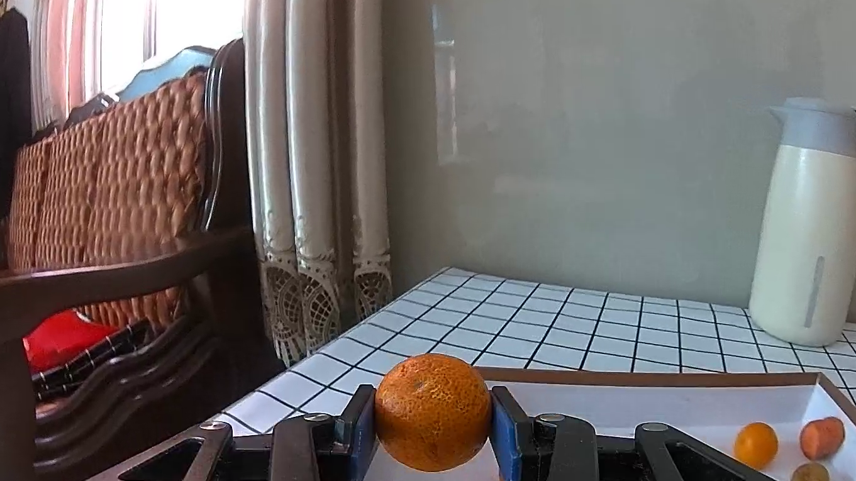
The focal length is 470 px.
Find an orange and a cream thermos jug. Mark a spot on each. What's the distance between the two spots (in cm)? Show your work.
Orange: pixel (432, 401), depth ~ 13.1 cm
Cream thermos jug: pixel (812, 217), depth ~ 37.9 cm
Offset across the image ~ 41.7 cm
Depth offset = 37.9 - 13.1 = 24.8 cm
Distance = sqrt(offset across the image**2 + depth offset**2) = sqrt(41.7**2 + 24.8**2) = 48.5 cm
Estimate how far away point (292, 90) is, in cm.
58.5
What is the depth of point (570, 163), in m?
0.605
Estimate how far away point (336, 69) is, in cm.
61.5
